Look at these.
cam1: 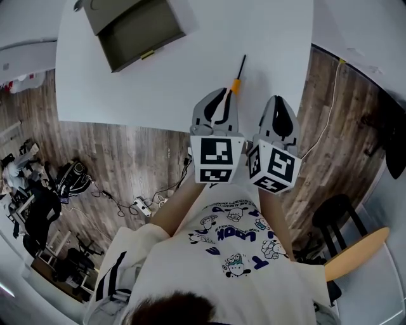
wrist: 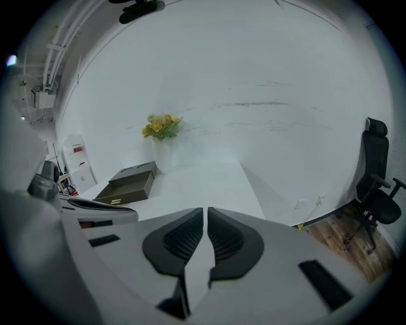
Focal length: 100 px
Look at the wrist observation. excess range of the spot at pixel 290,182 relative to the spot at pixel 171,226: 0.425 m
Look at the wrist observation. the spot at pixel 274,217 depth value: 0.594 m
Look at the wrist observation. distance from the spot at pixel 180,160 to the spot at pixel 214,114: 0.312 m
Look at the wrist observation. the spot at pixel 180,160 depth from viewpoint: 0.550 m
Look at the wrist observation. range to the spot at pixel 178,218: 0.075 m
